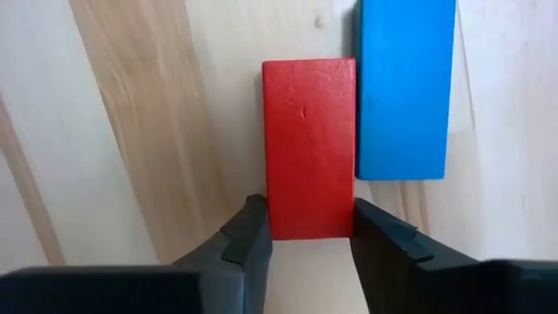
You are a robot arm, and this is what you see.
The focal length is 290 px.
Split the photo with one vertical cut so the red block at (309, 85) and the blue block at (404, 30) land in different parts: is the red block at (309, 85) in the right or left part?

Left

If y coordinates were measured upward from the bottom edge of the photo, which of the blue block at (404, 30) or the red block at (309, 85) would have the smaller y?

The red block

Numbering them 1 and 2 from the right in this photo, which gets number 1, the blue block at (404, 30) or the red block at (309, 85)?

The blue block

